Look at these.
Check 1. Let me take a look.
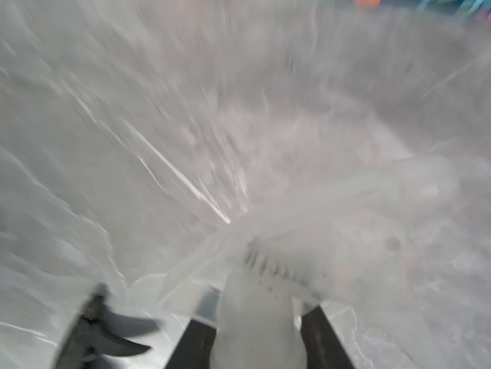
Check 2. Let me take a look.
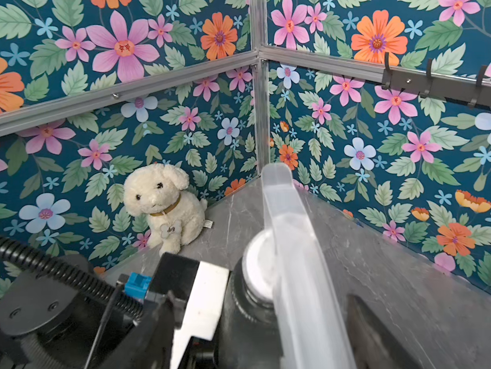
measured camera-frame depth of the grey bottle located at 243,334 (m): 0.15
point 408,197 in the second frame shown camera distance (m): 0.65
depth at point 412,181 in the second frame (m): 0.62
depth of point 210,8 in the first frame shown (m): 0.31
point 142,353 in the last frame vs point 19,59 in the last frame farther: point 19,59 in the last frame
